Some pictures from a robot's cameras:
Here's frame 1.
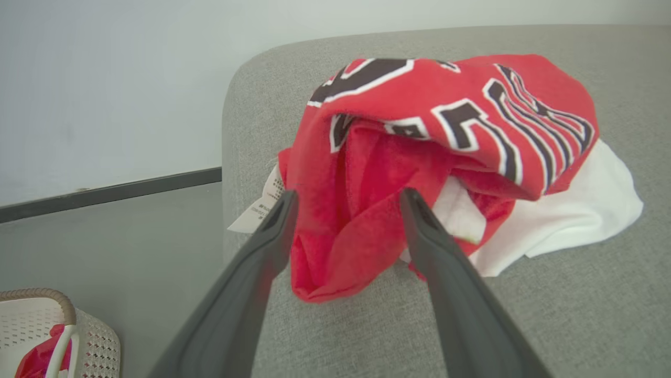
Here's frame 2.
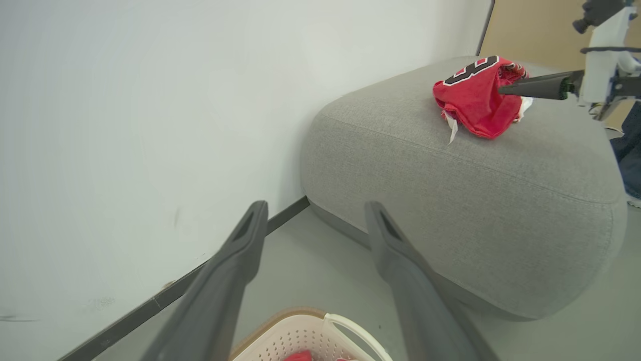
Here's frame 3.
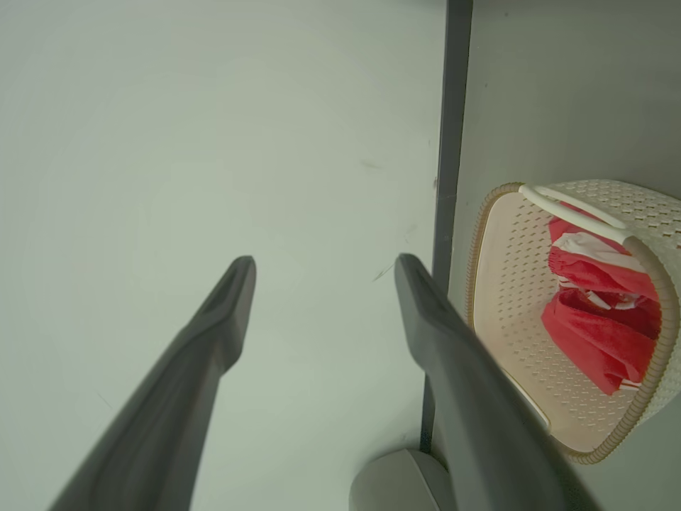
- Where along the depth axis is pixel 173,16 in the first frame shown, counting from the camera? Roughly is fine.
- About 35 centimetres
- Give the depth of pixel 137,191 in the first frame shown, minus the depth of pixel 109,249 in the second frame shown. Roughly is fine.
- 16 centimetres
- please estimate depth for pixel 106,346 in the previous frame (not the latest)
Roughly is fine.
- About 42 centimetres
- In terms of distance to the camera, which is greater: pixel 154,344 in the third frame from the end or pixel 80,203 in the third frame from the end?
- Pixel 80,203 in the third frame from the end
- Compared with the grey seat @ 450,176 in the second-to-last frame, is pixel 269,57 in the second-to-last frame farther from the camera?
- Yep
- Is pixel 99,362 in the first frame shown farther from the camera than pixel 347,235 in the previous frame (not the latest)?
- Nope
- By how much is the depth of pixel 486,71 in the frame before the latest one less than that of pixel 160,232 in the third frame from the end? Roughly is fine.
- 12 centimetres
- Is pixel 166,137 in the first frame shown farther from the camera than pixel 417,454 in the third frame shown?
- Nope
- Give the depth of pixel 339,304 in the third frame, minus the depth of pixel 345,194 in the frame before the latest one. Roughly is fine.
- 28 centimetres
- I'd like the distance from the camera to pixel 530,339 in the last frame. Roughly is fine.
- About 54 centimetres
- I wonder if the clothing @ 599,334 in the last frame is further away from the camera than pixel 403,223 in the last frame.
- Nope
